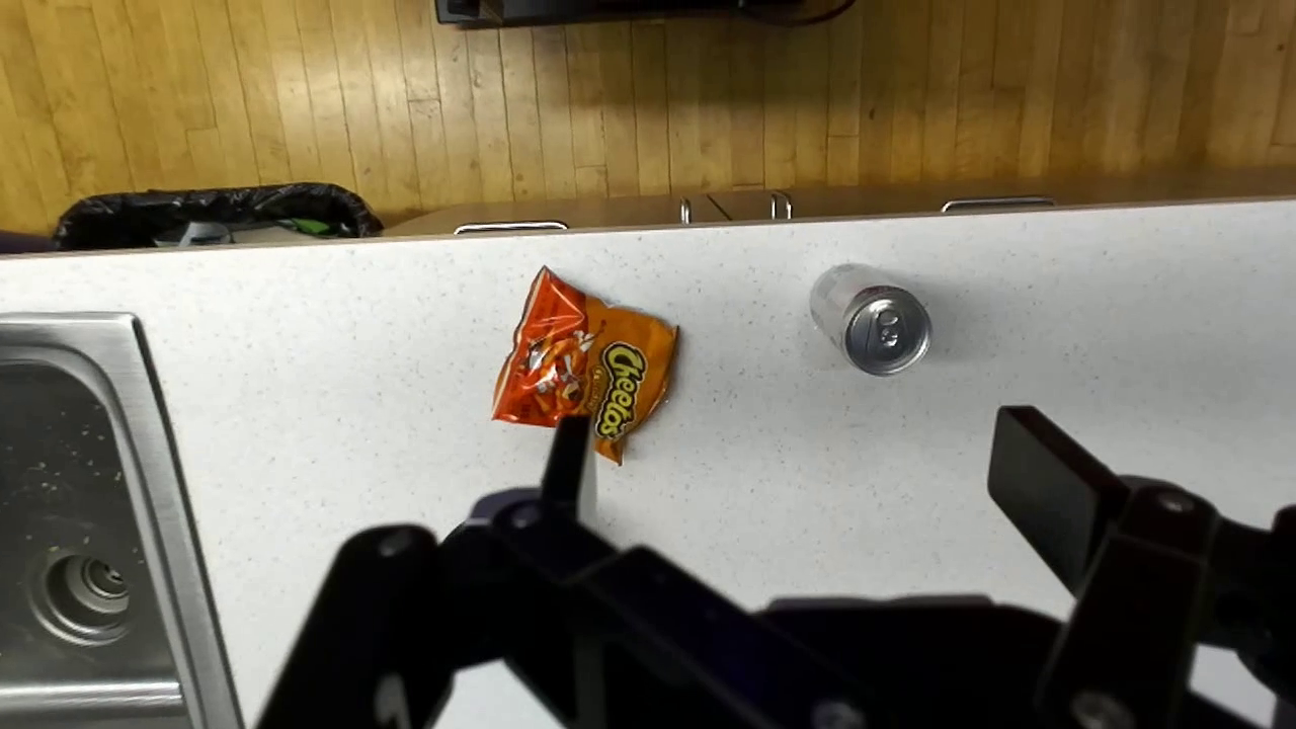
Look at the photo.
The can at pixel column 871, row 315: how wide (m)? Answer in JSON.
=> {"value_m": 0.055}
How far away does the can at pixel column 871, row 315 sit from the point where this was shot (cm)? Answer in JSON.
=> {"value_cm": 45.9}
